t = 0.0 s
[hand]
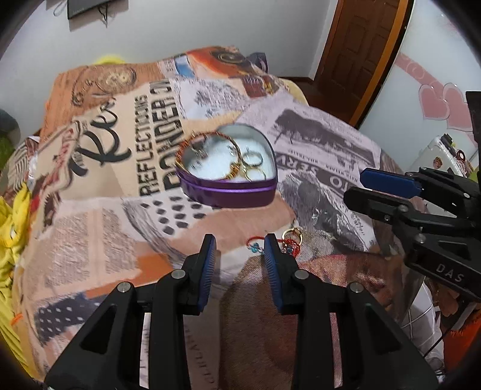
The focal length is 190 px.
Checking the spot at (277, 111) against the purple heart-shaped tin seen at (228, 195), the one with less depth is the purple heart-shaped tin seen at (228, 195).
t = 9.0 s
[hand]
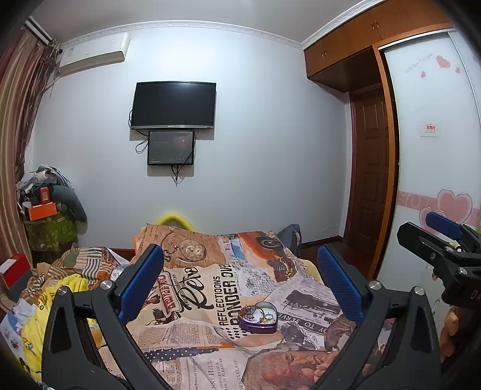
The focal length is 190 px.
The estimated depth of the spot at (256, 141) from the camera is 169.3 cm.
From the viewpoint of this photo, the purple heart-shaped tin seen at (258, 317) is 38.0 cm away.
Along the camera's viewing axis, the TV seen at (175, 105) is 135.5 cm out.
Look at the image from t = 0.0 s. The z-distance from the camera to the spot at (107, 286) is 9.3 cm.
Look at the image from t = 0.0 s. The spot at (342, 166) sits 21.1 cm from the camera.
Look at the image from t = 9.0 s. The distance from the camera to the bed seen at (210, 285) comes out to 52.8 cm.
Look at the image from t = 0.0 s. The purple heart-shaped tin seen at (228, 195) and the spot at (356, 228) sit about 13.7 cm from each other.
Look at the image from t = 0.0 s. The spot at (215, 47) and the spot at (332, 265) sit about 81.4 cm from each other.
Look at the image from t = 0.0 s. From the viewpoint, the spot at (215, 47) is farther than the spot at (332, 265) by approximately 43.5 cm.
